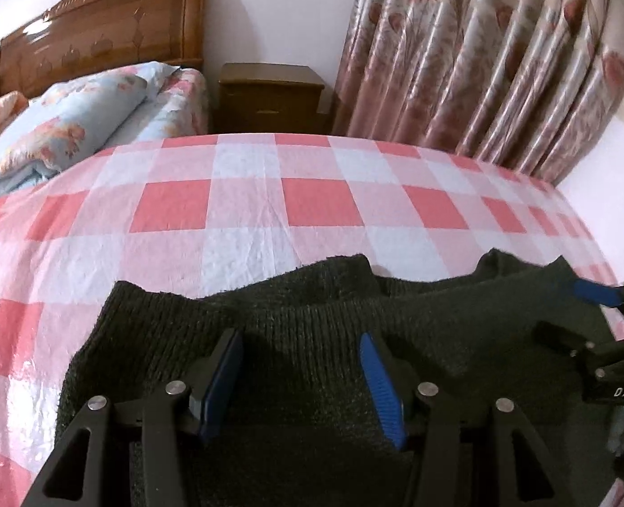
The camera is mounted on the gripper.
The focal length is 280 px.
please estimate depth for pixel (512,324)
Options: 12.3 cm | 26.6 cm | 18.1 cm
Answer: 12.3 cm
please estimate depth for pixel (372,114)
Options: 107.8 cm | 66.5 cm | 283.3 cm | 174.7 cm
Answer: 107.8 cm
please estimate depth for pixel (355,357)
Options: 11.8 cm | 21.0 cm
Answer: 11.8 cm
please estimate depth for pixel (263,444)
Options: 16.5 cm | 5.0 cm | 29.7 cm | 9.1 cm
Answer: 9.1 cm
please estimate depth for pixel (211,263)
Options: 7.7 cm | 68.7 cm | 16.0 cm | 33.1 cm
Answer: 16.0 cm
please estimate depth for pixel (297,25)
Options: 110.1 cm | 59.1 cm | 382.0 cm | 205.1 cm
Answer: 110.1 cm
